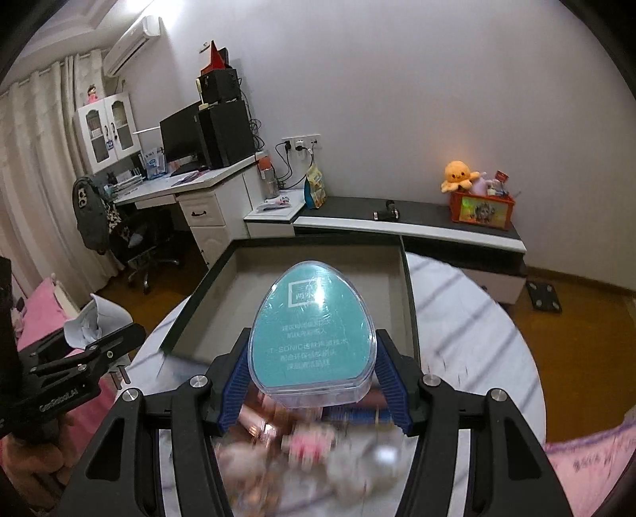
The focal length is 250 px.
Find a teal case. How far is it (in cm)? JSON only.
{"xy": [312, 330], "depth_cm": 9.2}
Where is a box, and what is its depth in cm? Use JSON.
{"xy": [223, 306], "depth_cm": 36.1}
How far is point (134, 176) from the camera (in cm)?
172.2
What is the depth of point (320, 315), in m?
0.097
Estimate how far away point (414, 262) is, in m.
0.382
